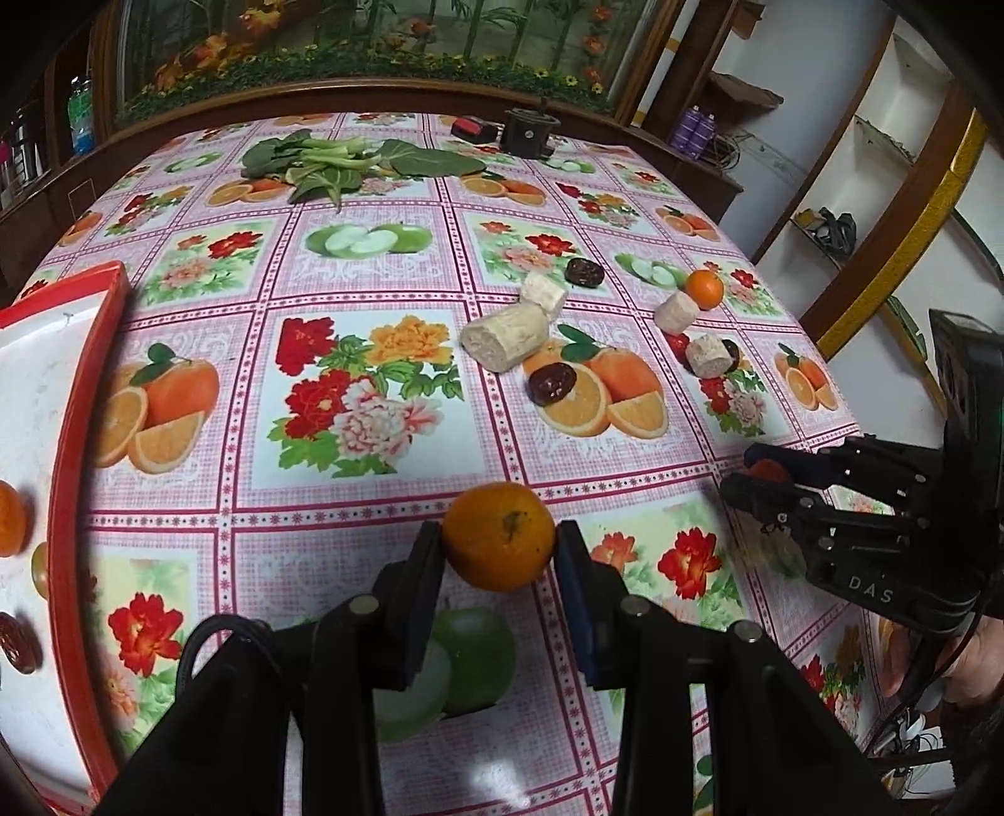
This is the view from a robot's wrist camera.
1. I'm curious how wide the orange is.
3.3cm
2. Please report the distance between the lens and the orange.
10.4cm
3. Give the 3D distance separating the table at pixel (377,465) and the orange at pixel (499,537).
6.9cm
